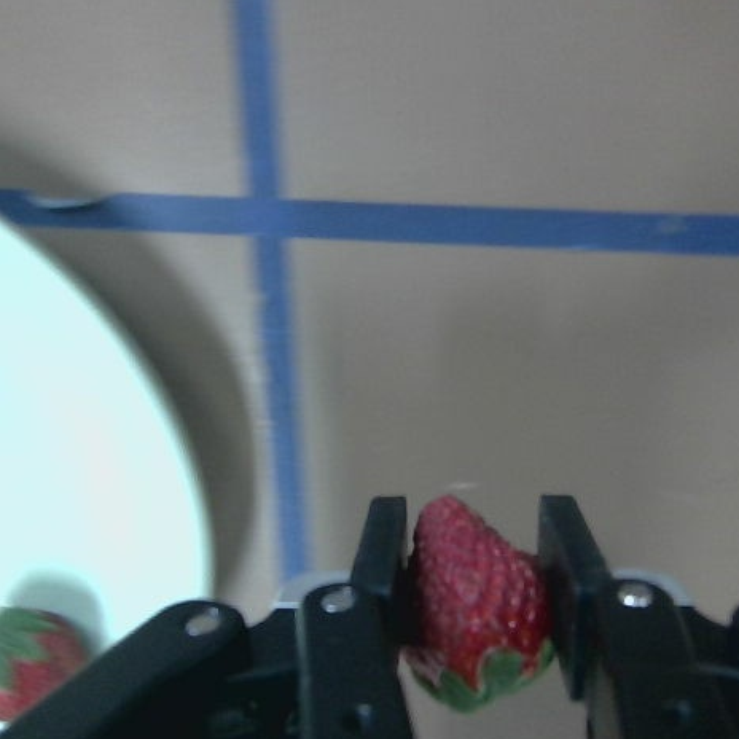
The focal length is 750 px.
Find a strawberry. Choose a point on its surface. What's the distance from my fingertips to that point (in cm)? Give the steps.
Where the fingertips would meet: at (472, 544), depth ≈ 15.9 cm
Strawberry: at (481, 645), depth ≈ 12.0 cm
Forward = object depth − fingertip depth = 12.0 − 15.9 = -3.9 cm
Right of the fingertips ≈ -0.1 cm
Down from the fingertips ≈ 0.7 cm
Straight-line distance = √(forward² + right² + down²) = √((-3.9)² + (-0.1)² + 0.7²) = 4.0 cm
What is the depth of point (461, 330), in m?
0.194
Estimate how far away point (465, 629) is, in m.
0.121
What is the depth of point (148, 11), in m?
0.177
